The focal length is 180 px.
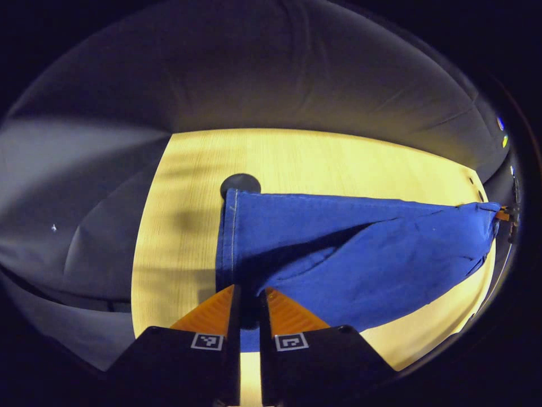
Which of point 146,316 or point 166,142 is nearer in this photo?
point 146,316

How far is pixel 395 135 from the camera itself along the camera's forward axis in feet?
0.915

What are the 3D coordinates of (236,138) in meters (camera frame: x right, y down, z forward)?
(-0.055, -0.123, 0.277)

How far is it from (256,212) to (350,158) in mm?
196

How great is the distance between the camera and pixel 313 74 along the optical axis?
15.4 cm

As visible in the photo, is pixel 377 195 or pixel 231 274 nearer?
pixel 231 274

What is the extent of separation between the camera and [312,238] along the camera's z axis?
200 millimetres

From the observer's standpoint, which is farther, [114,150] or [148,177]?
[148,177]

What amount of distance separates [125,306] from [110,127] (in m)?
0.490

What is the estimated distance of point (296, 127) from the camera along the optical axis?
287 millimetres

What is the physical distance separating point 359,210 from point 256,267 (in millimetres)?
154

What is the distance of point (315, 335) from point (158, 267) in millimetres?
190

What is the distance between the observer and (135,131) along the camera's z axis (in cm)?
21.0

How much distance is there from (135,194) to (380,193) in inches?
17.57

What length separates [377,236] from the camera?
0.203m

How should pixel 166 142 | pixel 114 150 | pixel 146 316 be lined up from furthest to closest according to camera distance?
pixel 166 142
pixel 114 150
pixel 146 316

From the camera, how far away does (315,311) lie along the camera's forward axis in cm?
15.3

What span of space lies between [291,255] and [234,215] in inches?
3.26

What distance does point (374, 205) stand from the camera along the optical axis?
226 mm

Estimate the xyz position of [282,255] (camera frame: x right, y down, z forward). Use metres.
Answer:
(0.014, 0.064, 0.189)

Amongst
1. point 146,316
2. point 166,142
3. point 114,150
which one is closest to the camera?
point 146,316

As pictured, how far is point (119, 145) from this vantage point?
0.694 ft

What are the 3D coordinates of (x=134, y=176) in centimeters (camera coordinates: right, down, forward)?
(-25.8, -6.1, 26.9)
